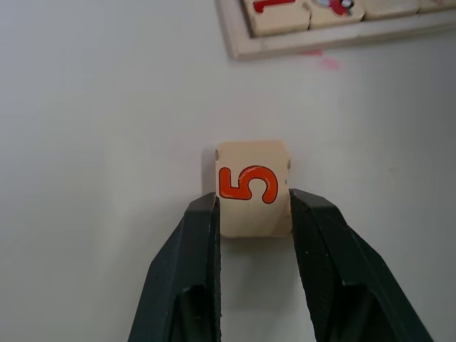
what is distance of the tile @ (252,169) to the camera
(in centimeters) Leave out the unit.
10.0
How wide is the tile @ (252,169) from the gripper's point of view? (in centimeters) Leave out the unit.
2.5
